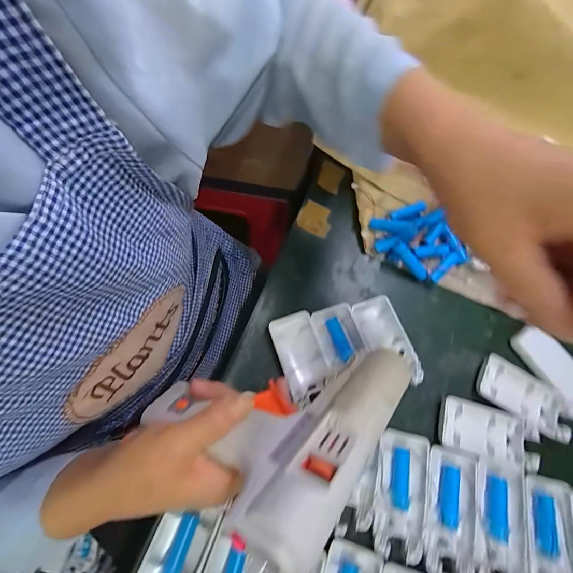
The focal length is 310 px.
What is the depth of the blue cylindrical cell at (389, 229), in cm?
36.4
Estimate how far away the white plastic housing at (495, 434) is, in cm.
29.7
